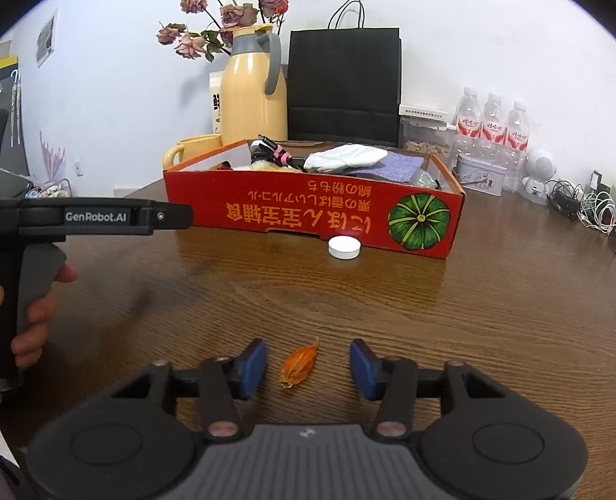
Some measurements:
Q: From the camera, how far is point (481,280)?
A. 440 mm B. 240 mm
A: B
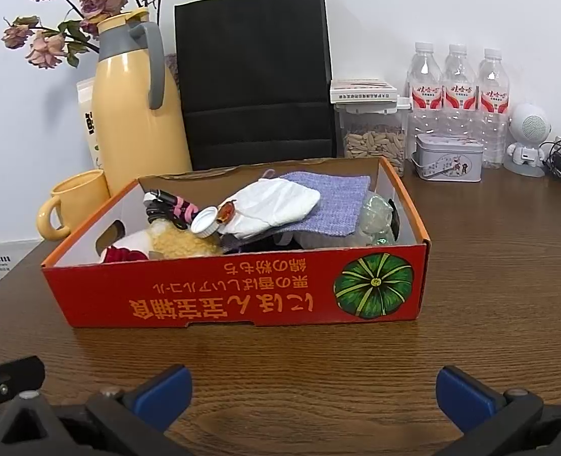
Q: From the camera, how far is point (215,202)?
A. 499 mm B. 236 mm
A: A
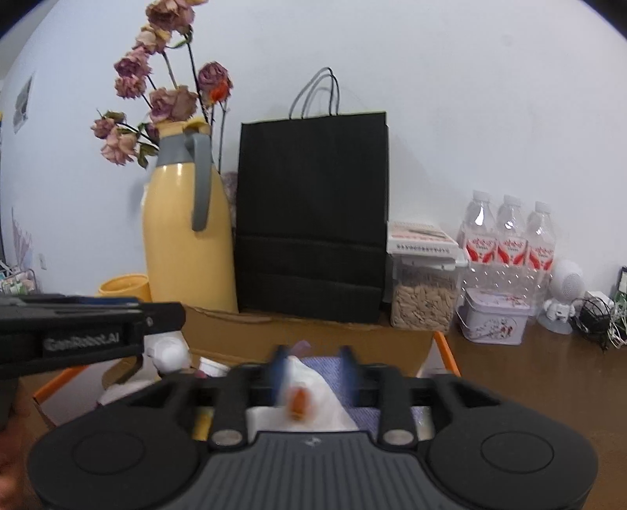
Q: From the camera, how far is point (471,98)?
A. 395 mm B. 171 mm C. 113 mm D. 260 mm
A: A
